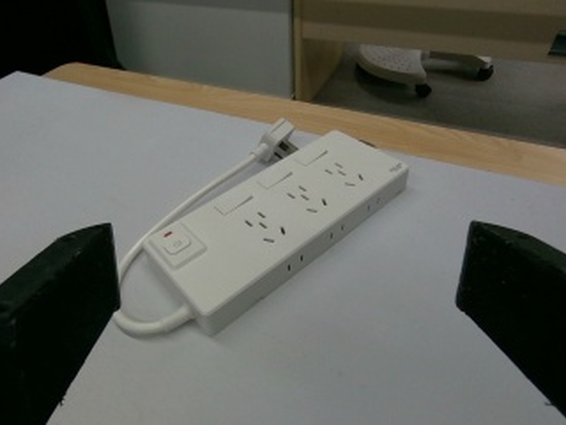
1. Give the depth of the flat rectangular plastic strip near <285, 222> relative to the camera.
That's 288 millimeters.
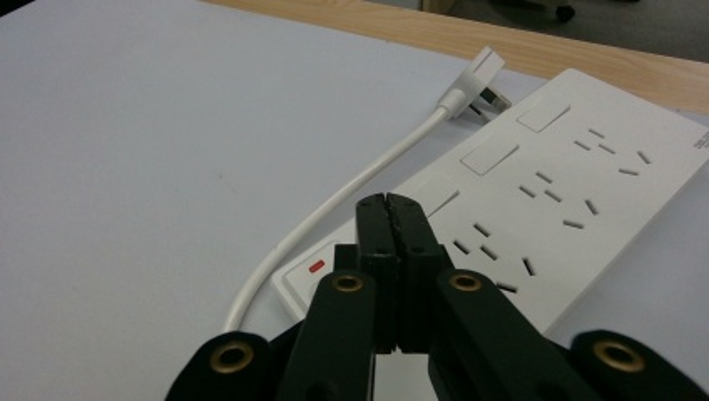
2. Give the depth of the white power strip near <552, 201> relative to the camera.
That's 161 millimeters.
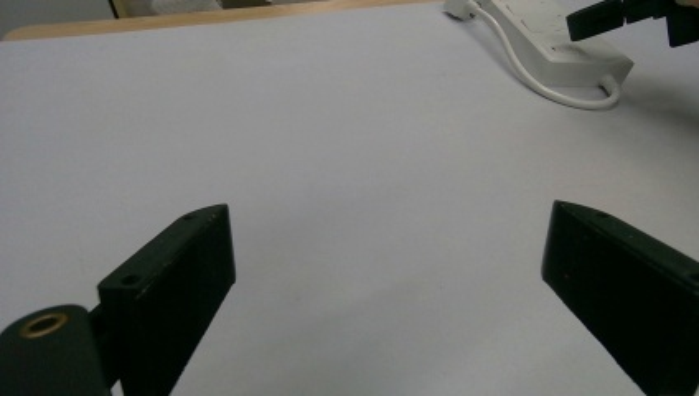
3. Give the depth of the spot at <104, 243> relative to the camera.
That's 186 millimeters.
